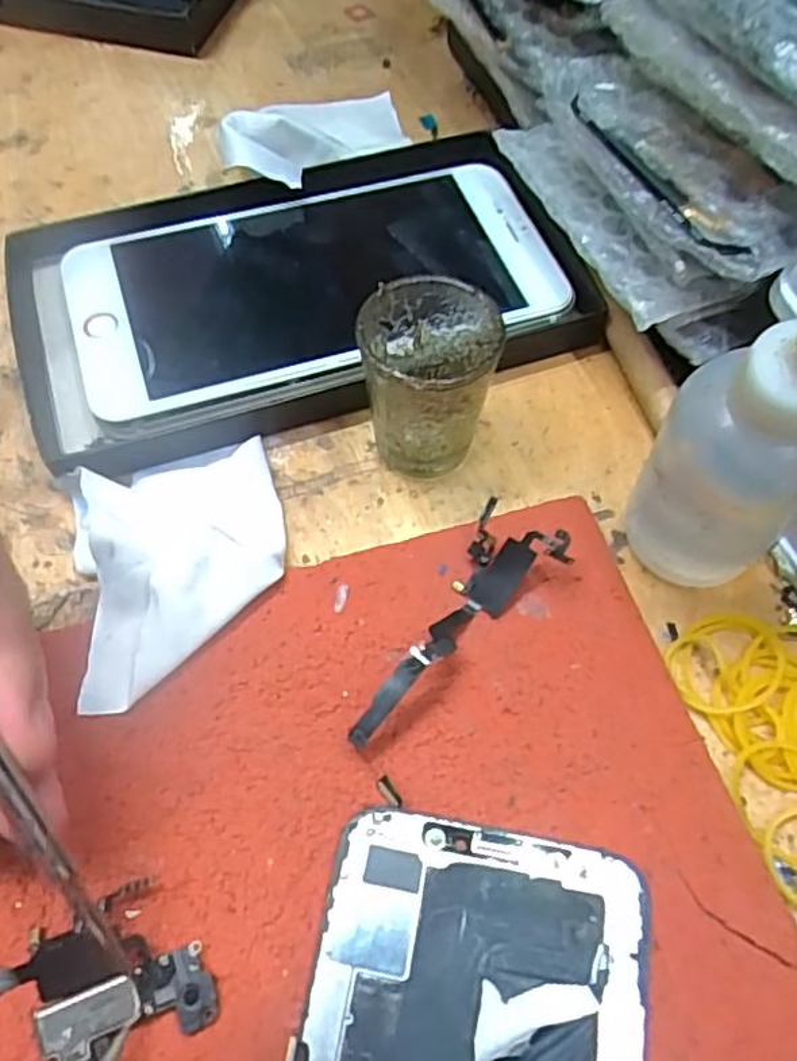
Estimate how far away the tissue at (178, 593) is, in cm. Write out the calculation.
Edge pixels: (86, 469), (86, 715)
Real size ~ 6.5 cm
Apparent size = 715 - 469 = 246 px
Focal length ~ 760 px
Distance = focal length * real size / apparent size = 760 * 6.5 / 246 = 20.1 cm
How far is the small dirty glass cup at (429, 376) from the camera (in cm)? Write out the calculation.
Edge pixels: (427, 275), (427, 478)
Real size ~ 5.5 cm
Apparent size = 478 - 275 = 203 px
Distance = focal length * real size / apparent size = 760 * 5.5 / 203 = 20.6 cm
